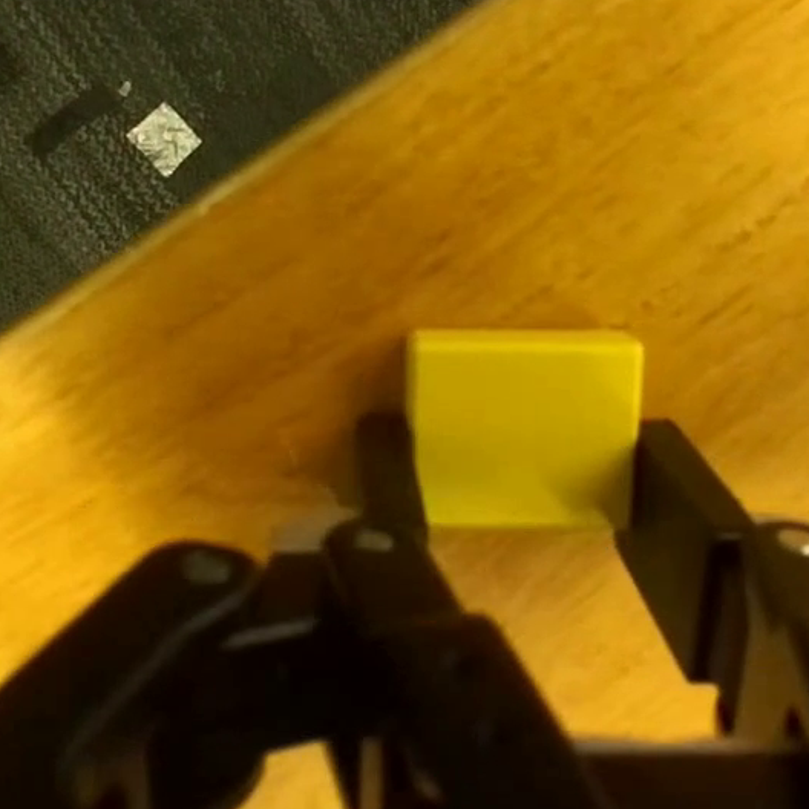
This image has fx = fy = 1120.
Gust hitting the yellow block at (526, 431) on its outward-facing side: would it move left or right in the photo?
(A) left
(B) right
Answer: A
Which side, left or right, should the arm veer to deliberately nudge the yellow block at (526, 431)?
(A) left
(B) right
Answer: B
